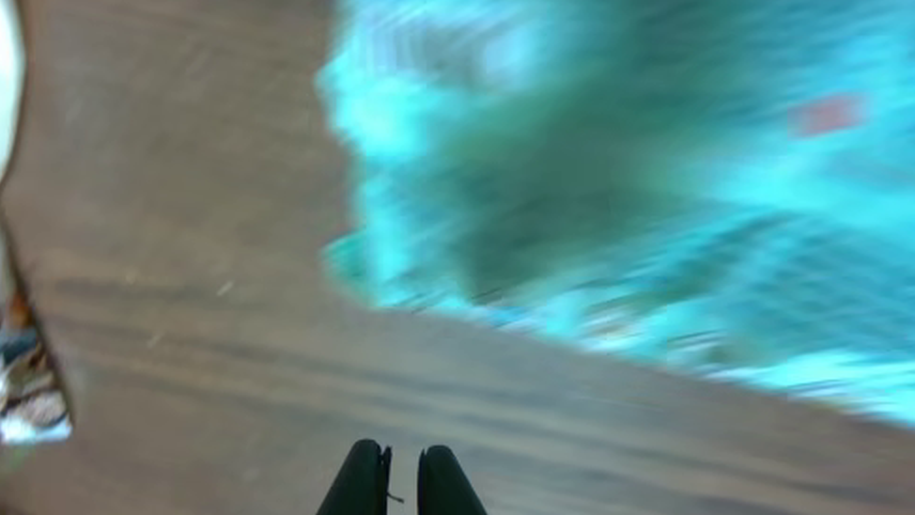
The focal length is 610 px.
> Would a rule saying the gripper must be to the left of the green wipes pack at (679, 119), in the camera's view, be satisfied?
yes
> Would it be wrong to say the gripper is to the left of the green wipes pack at (679, 119) in the wrist camera image?
no
